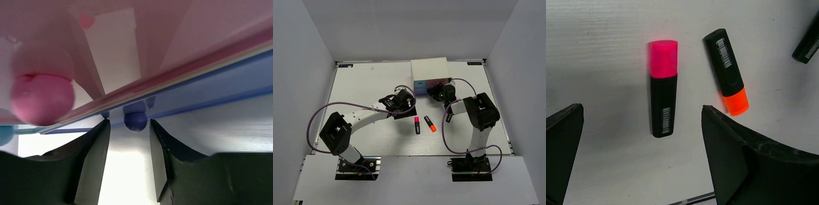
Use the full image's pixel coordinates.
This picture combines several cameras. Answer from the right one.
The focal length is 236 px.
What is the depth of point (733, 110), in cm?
27.3
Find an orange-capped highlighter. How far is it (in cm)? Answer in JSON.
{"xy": [727, 70], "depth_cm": 24.7}
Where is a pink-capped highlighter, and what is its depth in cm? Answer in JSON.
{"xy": [663, 87], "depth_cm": 22.7}
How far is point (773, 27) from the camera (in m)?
0.264
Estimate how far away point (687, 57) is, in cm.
24.1
